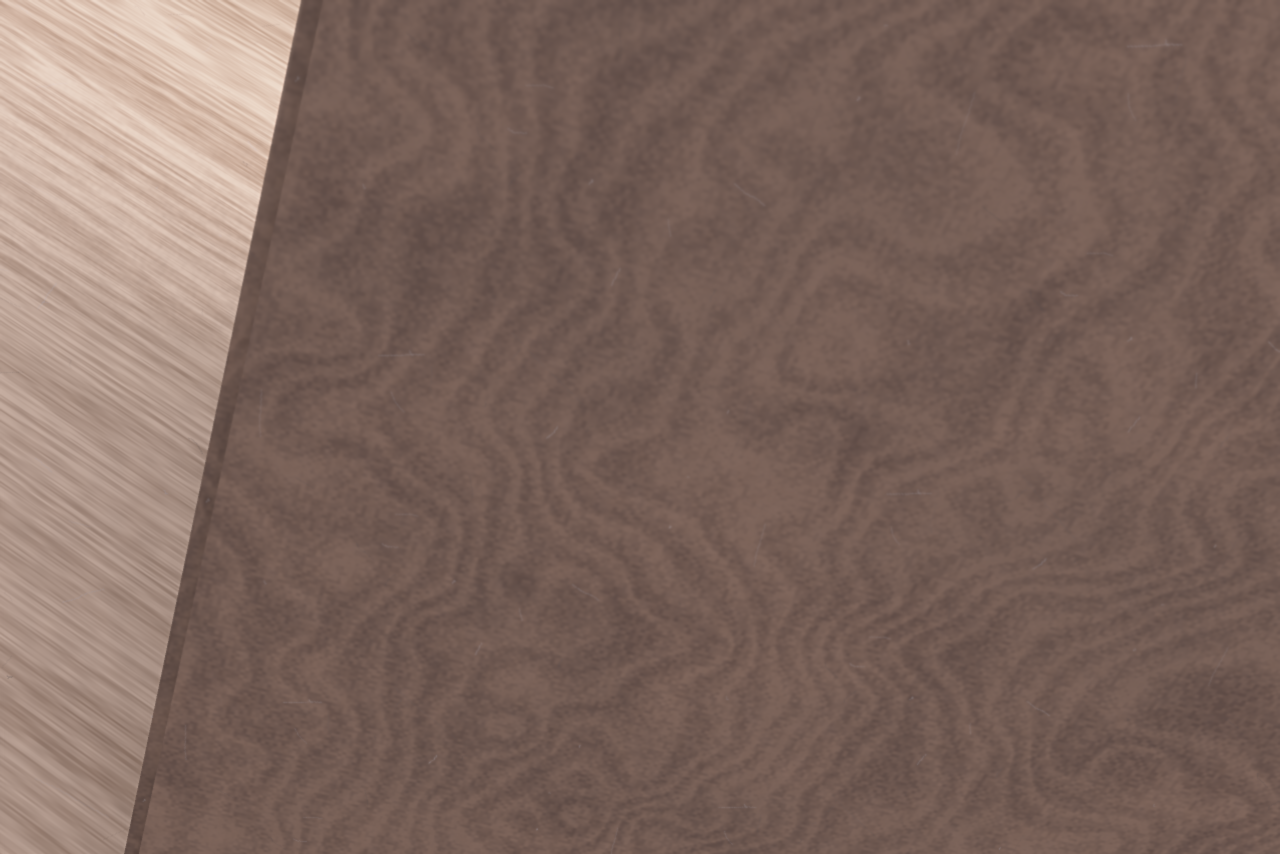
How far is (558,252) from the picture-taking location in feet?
0.94

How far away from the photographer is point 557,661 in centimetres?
34.7

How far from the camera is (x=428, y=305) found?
295 mm

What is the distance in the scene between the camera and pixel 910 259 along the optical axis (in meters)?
0.28

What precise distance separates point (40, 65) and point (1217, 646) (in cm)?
69.6

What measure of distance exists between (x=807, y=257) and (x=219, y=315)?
52.7 cm

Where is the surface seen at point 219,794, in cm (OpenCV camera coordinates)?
(-8.7, 7.6, 37.7)

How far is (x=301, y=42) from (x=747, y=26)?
67mm

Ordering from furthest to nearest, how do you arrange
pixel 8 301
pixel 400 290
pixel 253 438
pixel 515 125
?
pixel 8 301 > pixel 253 438 > pixel 400 290 > pixel 515 125

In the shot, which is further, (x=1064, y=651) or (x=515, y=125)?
(x=1064, y=651)

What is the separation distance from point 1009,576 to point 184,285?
0.53m

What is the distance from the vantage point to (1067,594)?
32.9 cm

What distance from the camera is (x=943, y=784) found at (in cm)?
36.4

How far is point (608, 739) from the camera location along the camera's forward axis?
1.182ft

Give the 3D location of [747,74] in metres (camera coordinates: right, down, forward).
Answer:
(0.016, -0.052, 0.266)

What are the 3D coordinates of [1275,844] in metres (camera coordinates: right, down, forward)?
(0.130, 0.085, 0.370)

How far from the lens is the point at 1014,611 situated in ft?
1.09

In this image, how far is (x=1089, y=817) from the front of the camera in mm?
368

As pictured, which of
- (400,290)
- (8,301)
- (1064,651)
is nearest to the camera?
(400,290)

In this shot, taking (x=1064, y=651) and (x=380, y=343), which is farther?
(x=1064, y=651)

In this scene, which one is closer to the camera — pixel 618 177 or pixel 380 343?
pixel 618 177

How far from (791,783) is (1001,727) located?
44 mm

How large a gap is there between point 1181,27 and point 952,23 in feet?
0.11
